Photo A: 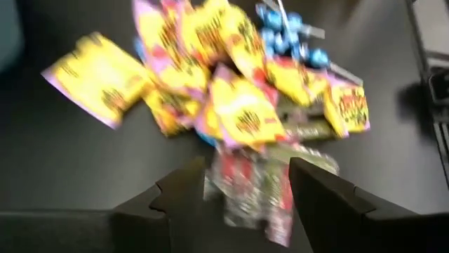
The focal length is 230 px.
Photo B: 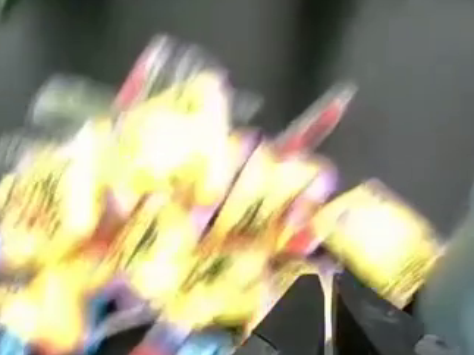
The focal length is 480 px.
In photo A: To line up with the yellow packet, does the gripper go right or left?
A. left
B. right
B.
